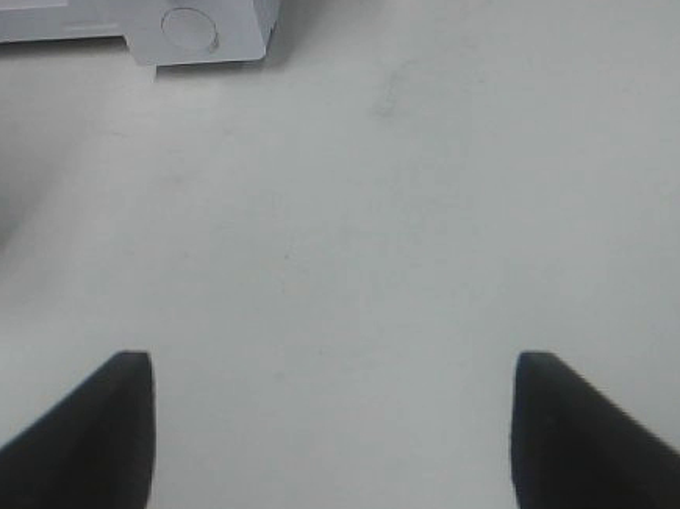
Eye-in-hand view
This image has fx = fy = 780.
| point <601, 427> camera distance | 3.8 in |
| point <410, 462>/point <80, 238> closer to camera | point <410, 462> |
| point <461, 439> distance from viewpoint | 14.5 in |
| point <358, 172> distance from lens | 18.7 in |
| depth to point <277, 409> | 15.3 in |
| range to point <368, 480> | 14.2 in |
| point <80, 238> ↔ point <358, 172> distance | 6.8 in |
